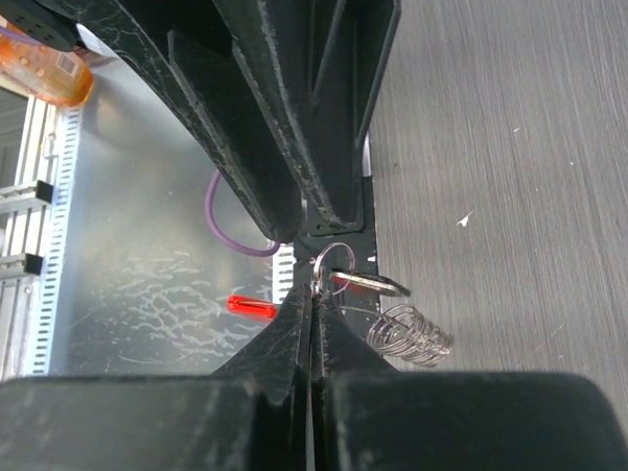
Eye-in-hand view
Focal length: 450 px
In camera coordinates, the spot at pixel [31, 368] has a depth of 629 millimeters.
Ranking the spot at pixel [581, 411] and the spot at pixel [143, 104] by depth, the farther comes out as the spot at pixel [143, 104].
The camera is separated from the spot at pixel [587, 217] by 458 millimeters.
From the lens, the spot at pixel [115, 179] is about 679 millimeters away.
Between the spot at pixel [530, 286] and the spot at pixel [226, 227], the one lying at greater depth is the spot at pixel [226, 227].
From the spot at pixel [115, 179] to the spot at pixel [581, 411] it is 726 millimeters.
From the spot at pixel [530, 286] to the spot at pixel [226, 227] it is 368 millimeters.
